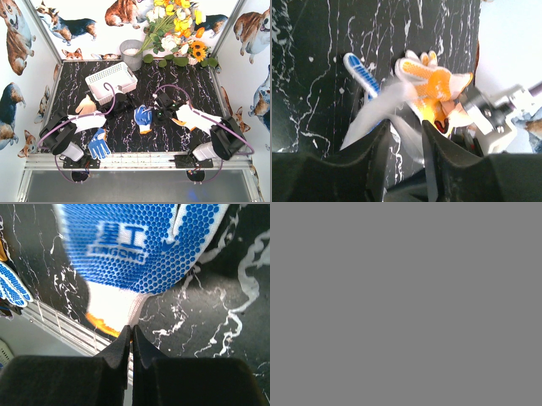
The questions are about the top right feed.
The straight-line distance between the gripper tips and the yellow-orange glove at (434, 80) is 21.1 cm.
